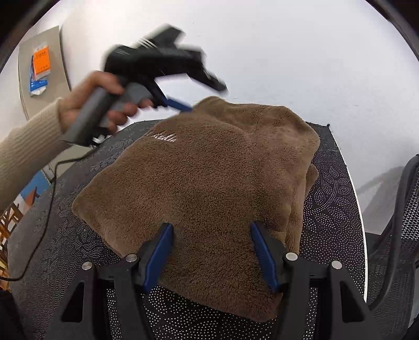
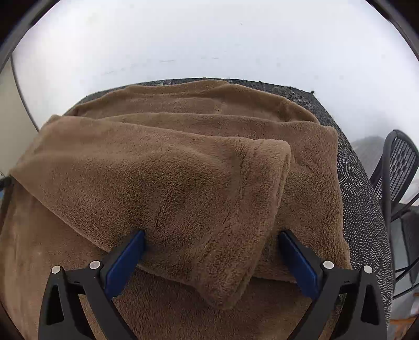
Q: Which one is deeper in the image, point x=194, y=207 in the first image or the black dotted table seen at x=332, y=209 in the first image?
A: the black dotted table seen at x=332, y=209 in the first image
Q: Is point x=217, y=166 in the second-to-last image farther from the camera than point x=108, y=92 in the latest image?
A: no
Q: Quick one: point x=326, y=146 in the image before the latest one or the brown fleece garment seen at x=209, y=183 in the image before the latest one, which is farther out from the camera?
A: point x=326, y=146 in the image before the latest one
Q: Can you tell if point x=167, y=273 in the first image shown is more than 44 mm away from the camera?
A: yes
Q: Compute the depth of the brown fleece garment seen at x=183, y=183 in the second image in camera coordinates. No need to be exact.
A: 103 mm
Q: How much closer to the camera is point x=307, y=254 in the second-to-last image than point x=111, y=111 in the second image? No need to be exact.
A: 121 mm
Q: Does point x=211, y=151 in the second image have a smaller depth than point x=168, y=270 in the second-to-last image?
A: no
